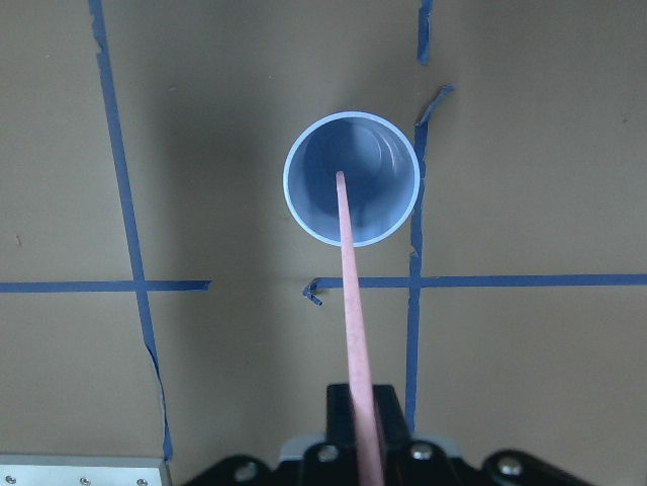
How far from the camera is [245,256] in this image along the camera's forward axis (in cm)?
40.1

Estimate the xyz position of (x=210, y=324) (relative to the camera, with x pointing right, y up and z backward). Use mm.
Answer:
(-108, -77, -424)

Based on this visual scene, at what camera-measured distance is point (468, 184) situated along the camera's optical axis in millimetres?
373

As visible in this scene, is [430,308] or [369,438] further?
[430,308]

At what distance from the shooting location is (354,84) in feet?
1.156

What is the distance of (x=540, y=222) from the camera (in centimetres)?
38.0

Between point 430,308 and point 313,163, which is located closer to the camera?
point 313,163

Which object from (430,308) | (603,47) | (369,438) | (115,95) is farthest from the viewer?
(430,308)

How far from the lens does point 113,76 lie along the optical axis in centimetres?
35.8

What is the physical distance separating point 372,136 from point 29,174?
285 millimetres

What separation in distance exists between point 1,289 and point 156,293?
0.472 feet

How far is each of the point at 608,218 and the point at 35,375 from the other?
53.5 centimetres

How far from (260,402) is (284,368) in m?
0.046

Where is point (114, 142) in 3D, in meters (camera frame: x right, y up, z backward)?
(-0.172, 0.078, -0.375)

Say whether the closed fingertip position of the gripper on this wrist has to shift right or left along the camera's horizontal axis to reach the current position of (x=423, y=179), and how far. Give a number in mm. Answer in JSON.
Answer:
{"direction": "right", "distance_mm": 64}

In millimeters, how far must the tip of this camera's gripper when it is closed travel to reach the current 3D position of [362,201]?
214

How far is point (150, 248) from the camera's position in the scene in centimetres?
40.3

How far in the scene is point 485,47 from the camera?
13.39 inches

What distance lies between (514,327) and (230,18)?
1.122ft

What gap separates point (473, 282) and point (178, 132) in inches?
10.75

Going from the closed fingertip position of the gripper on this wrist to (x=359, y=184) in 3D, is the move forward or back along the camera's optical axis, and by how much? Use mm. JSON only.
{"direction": "forward", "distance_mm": 214}

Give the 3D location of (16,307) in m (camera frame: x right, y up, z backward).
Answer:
(-0.287, -0.062, -0.427)

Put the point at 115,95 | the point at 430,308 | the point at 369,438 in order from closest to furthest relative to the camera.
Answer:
the point at 369,438
the point at 115,95
the point at 430,308

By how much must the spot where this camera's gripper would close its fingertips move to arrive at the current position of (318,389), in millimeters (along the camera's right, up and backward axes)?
(-21, -81, -281)

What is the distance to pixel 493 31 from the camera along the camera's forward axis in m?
0.336

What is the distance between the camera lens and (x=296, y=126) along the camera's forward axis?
1.196 ft
